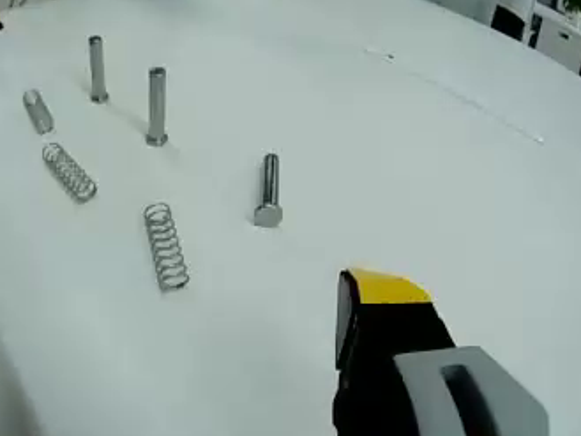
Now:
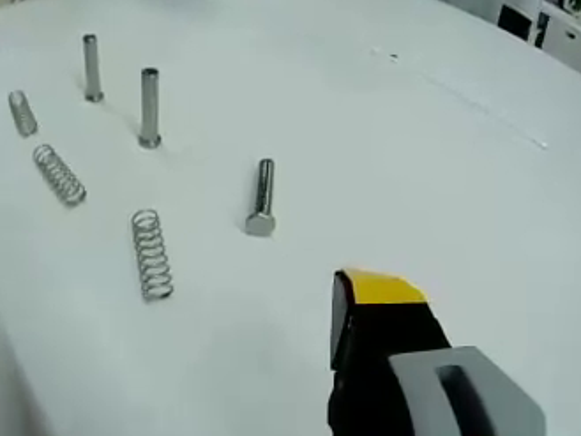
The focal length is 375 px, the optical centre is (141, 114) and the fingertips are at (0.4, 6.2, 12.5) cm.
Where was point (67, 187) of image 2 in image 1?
[78, 184]
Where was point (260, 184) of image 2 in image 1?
[266, 178]
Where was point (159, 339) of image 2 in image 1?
[165, 336]
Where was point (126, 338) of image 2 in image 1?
[131, 335]
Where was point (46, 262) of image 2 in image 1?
[58, 256]
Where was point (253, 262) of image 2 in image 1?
[261, 255]
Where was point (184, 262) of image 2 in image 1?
[196, 254]
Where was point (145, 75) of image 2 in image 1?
[153, 74]
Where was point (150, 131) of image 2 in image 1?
[157, 129]
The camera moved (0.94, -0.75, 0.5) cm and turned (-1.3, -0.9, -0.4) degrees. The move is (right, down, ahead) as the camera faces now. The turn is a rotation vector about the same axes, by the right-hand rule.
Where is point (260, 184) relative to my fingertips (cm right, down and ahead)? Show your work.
Match in image 1: (266, 178)
Lens distortion: small
With the camera's turn undone = (266, 178) rotated by (1.3, 0.9, 0.4) degrees = (272, 170)
Shift in y = 170 − 184 = -14 px
Pixels from centre = 170 − 114 = 56 px
Depth = (focal length × move down − pixels from centre × move ahead) ÷ shift = (375 × (-0.75) − 56 × 0.5) ÷ (-14) = (-281.25 − 28) ÷ (-14) = -309.25 ÷ (-14) = 22.1 cm
Right of the camera ≈ 7.4 cm
Down from the camera ≈ 4.4 cm
From the fingertips = (right, down, depth) − fingertips = (7.4, 4.4, 22.1) − (0.4, 6.2, 12.5) = (7.0, -1.8, 9.6) cm
Between the fingers? no
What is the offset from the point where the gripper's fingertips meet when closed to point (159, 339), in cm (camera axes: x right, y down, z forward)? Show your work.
Match in image 1: (165, 336)
Lens distortion: too large to triangulate
Estimated depth ≈ 15.0 cm
Right of the camera ≈ 0.8 cm
Down from the camera ≈ 10.4 cm
From the fingertips = (right, down, depth) − fingertips = (0.8, 10.4, 15.0) − (0.4, 6.2, 12.5) = (0.4, 4.2, 2.5) cm
Between the fingers? no
